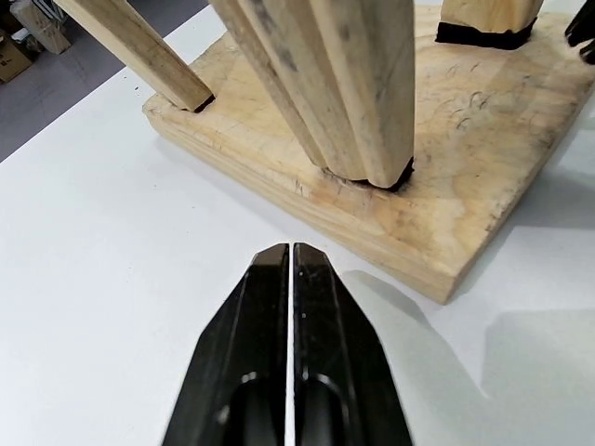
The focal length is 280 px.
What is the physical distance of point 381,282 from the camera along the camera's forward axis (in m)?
0.12

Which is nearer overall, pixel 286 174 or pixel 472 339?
pixel 472 339

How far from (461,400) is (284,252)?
7.5cm

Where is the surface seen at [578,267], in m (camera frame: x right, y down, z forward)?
(0.099, 0.010, 0.099)

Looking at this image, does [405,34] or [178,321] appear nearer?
[405,34]

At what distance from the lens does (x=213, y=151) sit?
0.559ft

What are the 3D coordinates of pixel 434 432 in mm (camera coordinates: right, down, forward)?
(44, 63, 91)

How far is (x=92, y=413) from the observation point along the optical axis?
0.13 m

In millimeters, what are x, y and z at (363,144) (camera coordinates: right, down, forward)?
(19, -27, 82)

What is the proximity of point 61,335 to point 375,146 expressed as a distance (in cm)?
20.0

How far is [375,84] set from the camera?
6.7 centimetres

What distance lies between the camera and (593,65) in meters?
0.11

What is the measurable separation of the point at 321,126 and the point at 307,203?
0.135ft

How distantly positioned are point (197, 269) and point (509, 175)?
14.6 cm

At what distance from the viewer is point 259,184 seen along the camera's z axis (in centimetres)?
15.4

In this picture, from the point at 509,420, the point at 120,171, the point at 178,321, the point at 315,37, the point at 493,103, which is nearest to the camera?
the point at 315,37

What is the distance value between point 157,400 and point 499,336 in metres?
0.14

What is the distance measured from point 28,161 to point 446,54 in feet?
1.33

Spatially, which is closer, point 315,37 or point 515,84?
point 315,37

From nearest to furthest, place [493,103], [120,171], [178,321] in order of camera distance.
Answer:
1. [493,103]
2. [178,321]
3. [120,171]

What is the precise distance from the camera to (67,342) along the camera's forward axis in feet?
0.53

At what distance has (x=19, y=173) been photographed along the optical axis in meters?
0.30

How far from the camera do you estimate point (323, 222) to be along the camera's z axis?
127 millimetres
